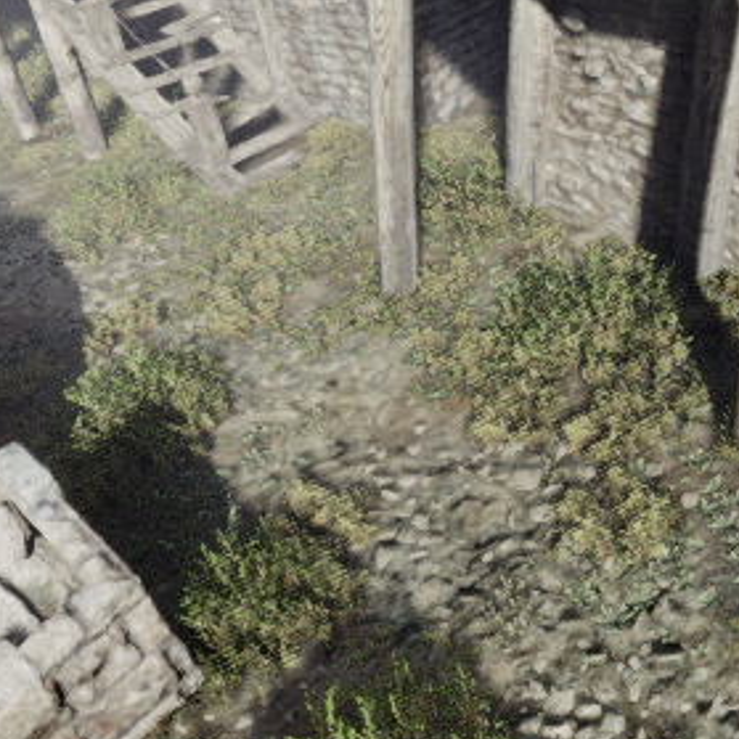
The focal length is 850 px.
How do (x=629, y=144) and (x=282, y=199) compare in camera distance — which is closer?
(x=629, y=144)

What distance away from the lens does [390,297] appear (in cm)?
998

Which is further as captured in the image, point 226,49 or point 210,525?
point 226,49

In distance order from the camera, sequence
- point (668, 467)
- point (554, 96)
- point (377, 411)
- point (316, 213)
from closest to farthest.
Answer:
point (668, 467) < point (377, 411) < point (554, 96) < point (316, 213)

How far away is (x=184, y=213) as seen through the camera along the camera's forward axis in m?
13.1

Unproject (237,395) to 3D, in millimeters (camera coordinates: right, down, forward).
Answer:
(-1315, 256, 9465)

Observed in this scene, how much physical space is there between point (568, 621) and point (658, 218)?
515cm

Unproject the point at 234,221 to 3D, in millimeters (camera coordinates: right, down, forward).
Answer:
(-1804, -2128, 12511)

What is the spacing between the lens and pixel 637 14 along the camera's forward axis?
812cm

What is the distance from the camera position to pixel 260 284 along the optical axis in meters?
10.6

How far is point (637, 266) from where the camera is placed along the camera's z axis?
27.9ft

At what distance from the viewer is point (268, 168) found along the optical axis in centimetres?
1355

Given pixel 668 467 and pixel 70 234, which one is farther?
pixel 70 234

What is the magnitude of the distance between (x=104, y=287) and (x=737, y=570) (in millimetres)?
9165

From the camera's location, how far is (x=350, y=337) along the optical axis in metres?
9.67

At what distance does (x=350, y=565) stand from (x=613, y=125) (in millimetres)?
5541

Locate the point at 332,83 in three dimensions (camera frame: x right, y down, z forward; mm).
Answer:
(-512, -4567, 13633)

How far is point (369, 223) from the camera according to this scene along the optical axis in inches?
450

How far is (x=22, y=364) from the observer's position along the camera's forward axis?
11111 millimetres

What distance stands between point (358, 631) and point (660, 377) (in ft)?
11.2

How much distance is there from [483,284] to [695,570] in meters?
4.80

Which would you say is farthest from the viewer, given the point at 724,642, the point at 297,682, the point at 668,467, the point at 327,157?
the point at 327,157

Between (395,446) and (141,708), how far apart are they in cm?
303
